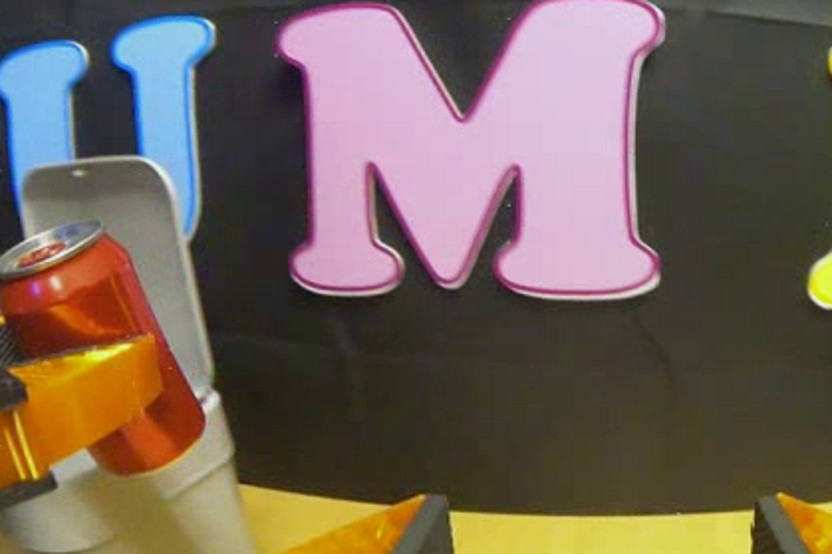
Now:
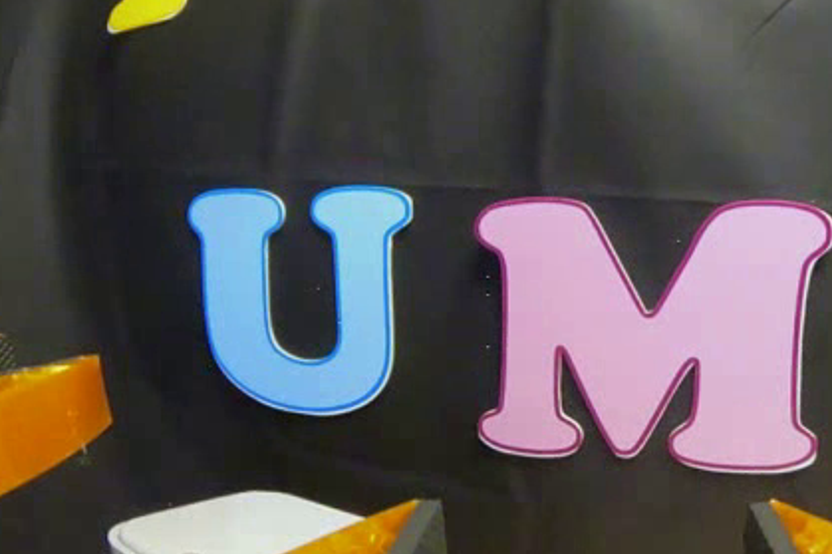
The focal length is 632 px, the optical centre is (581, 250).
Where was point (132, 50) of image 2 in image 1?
out of view
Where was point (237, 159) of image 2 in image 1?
[42, 14]
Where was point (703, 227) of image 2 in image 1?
[521, 21]
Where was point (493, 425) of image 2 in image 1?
[305, 263]
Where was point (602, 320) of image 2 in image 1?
[413, 130]
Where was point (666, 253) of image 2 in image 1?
[481, 51]
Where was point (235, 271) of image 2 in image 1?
[40, 129]
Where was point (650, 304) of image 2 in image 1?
[464, 107]
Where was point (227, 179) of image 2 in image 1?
[32, 36]
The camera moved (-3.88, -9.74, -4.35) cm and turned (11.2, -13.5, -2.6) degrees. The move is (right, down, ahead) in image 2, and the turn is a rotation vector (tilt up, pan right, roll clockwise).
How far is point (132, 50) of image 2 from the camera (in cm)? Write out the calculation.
Same point in image 1: out of view, so can't triangulate
Depth ≈ 76.7 cm
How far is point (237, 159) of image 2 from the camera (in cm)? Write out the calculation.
Same point in image 1: (42, 14)
Lens distortion: too large to triangulate
Depth ≈ 72.8 cm
